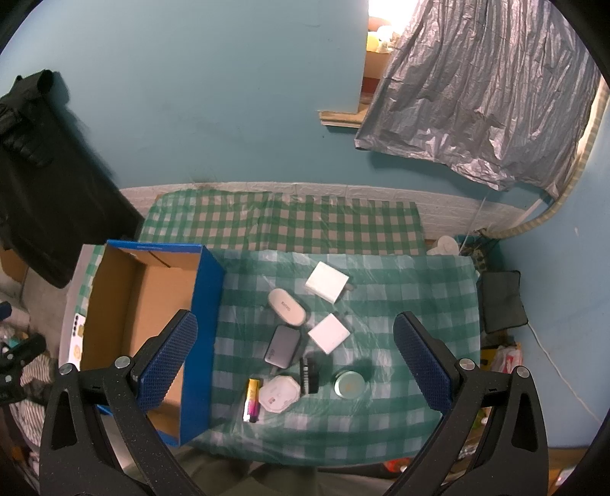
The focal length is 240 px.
I'd like the distance from the camera to the black lens-like cylinder at x=309, y=375. (Unit: inches) -> 11.4 inches
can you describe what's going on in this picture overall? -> it's a view from above of a table with a green and white checked cover, with a gripper's two dark padded fingers reaching in from the bottom. a few small items, including white boxes and a round container, are spread out on the table next to an open cardboard box with a blue outside. behind it is a pale blue wall with a silvery sheet hanging at the upper right and dark clothing on the left.
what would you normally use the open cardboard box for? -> it's normally used for storing or carrying things.
how far away is the colourful lighter at x=252, y=399 from the camera in this shot
(Unit: inches) -> 12.2 inches
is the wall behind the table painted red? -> no, it's pale blue.
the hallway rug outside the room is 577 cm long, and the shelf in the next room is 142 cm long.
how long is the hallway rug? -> the hallway rug is 577 cm long.
Please determine how far apart the green checked cloth at x=400, y=290 and the white oval case at x=287, y=306 are. (Unit: inches) -> 8.1 inches
Identify the one closer to the camera: the round tin at x=349, y=384 or the green checked cloth at x=400, y=290. -> The round tin
